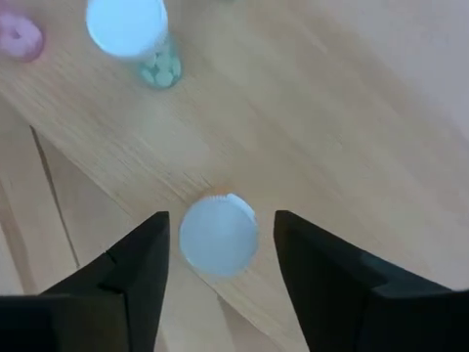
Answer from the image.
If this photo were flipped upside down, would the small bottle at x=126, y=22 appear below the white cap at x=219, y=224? yes
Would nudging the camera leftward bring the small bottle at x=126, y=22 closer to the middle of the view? yes
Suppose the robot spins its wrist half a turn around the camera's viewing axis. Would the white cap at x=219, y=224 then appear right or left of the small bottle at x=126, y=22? left
